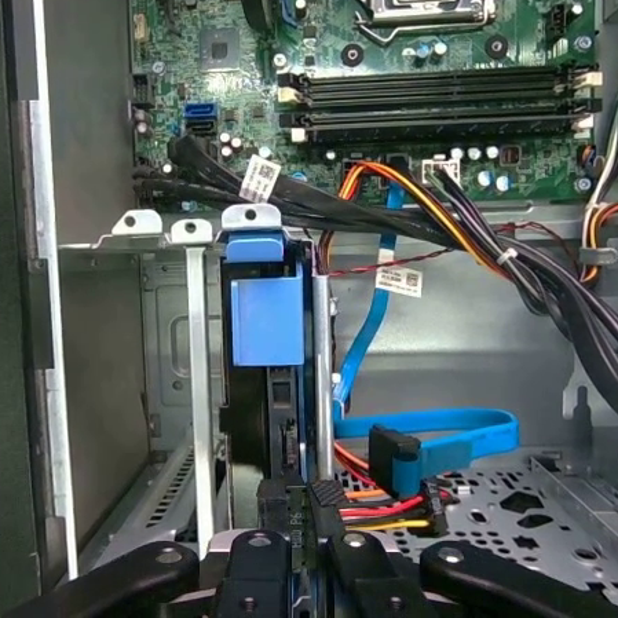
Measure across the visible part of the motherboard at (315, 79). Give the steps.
Real span: about 23.9 cm
Opposite edges: (134, 79), (600, 79)
Apparent span = 600 - 134 = 466 px
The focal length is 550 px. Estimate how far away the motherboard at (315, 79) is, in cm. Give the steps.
Depth = focal length * real span / apparent span = 550 * 23.9 / 466 = 28.2 cm
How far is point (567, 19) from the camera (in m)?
0.280
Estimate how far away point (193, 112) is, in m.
0.295
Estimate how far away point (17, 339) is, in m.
0.152
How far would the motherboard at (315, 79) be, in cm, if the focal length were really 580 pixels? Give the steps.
Depth = focal length * real span / apparent span = 580 * 23.9 / 466 = 29.7 cm
